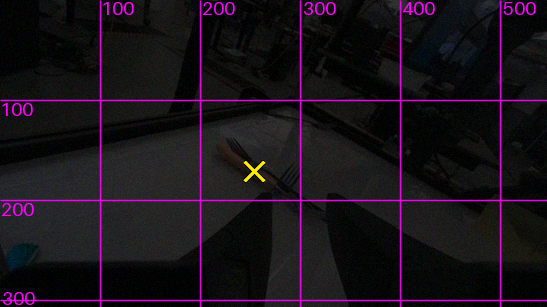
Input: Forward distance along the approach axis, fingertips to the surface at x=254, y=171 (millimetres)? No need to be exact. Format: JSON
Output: {"estimate_mm": 278}
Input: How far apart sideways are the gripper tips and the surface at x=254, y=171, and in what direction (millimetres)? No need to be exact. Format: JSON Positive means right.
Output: {"right_mm": -42}
